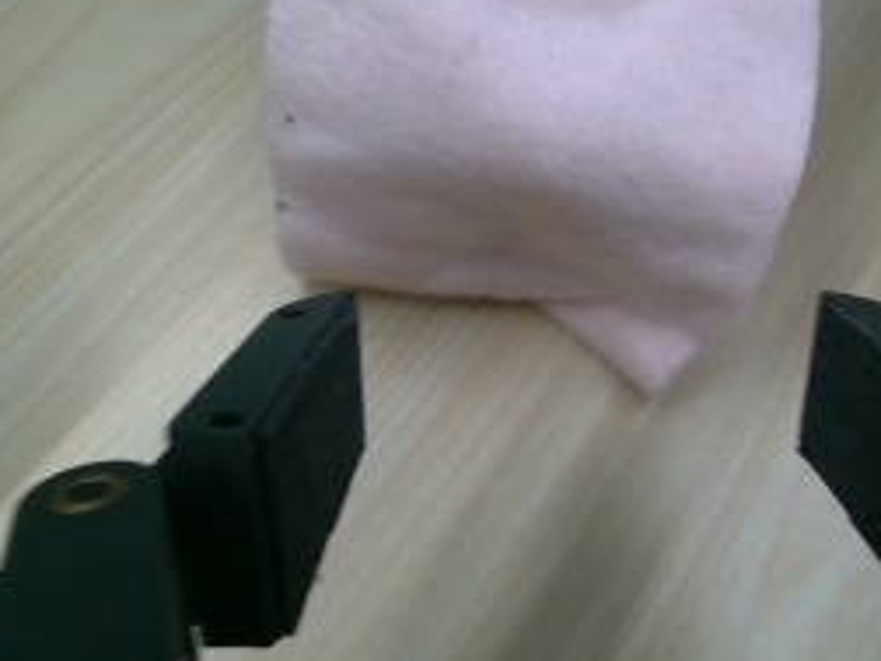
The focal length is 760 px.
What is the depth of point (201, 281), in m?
0.150
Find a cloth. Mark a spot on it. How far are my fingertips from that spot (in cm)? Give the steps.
Where the fingertips would meet: pixel (602, 359), depth ≈ 11.2 cm
Cloth: pixel (543, 82), depth ≈ 11.1 cm
Forward = object depth - fingertip depth = 11.1 - 11.2 = -0.1 cm
Right of the fingertips ≈ -0.9 cm
Down from the fingertips ≈ -4.1 cm
Distance = √(forward² + right² + down²) = √((-0.1)² + (-0.9)² + (-4.1)²) = 4.2 cm
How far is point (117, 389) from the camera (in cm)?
14.0
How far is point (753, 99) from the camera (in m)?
0.114
